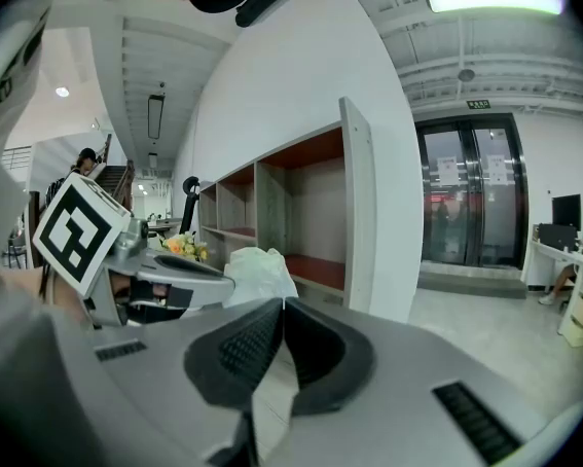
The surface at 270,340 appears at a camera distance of 92 mm.
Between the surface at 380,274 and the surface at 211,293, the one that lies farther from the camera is the surface at 380,274.
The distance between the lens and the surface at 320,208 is 400 mm.
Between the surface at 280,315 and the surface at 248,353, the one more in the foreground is the surface at 248,353.
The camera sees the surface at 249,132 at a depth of 600 mm.
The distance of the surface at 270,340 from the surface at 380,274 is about 297 mm.
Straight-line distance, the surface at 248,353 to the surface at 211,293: 93 mm.
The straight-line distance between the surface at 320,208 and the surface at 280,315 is 331 mm.
